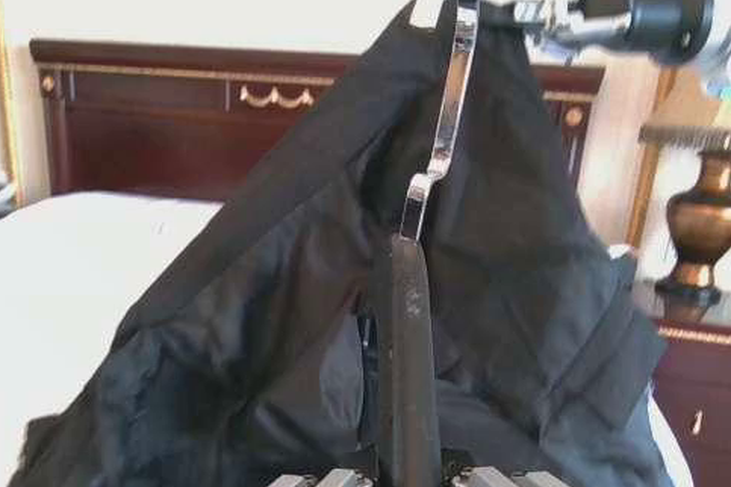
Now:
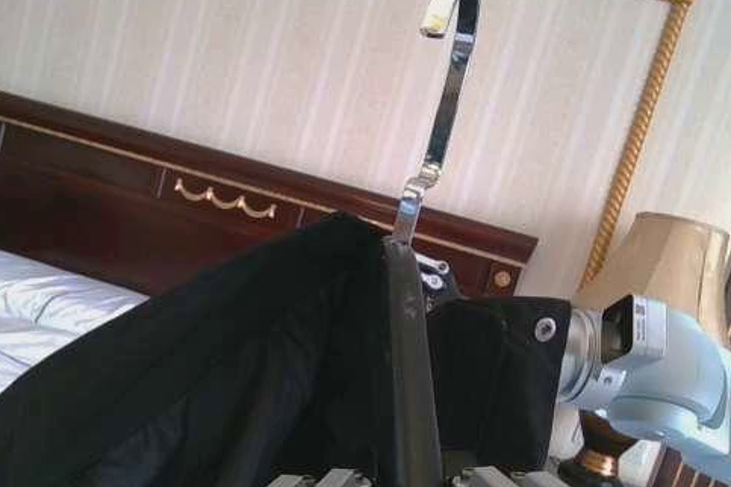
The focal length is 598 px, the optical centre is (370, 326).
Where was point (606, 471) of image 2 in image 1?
[702, 280]
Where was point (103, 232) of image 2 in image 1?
[185, 155]
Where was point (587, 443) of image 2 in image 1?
[682, 256]
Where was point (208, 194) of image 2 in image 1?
[273, 96]
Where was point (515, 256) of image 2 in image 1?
[584, 91]
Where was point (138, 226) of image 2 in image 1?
[215, 142]
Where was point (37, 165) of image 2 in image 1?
[110, 105]
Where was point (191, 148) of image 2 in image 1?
[248, 55]
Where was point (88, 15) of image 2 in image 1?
out of view
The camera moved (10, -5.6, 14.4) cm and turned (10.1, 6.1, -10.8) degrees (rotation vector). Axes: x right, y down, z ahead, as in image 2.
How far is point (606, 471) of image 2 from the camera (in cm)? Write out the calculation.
Match in image 1: (702, 280)
Lens distortion: small
Without the rotation = (702, 280) rotated by (-10.1, -6.1, 10.8) degrees = (619, 440)
Parallax in y = 440 - 471 = -31 px
Pixels from centre = 440 - 326 = 114 px
Depth = (focal length * move down - pixels from centre * move ahead) / parallax = (598 * (-5.6) - 114 * 14.4) / (-31) = (-3348.8 - 1641.6) / (-31) = -4990.4 / (-31) = 161.0 cm
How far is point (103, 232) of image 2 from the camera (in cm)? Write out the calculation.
Match in image 1: (185, 155)
Lens distortion: small
Without the rotation = (185, 155) rotated by (-10.1, -6.1, 10.8) degrees = (148, 223)
Parallax in x = 148 - 103 = 45 px
Pixels from centre = 148 - 370 = -222 px
Depth = (focal length * move right - pixels from centre * move ahead) / parallax = (598 * 10 - (-222) * 14.4) / 45 = (5980 - (-3196.8)) / 45 = 9176.8 / 45 = 203.9 cm
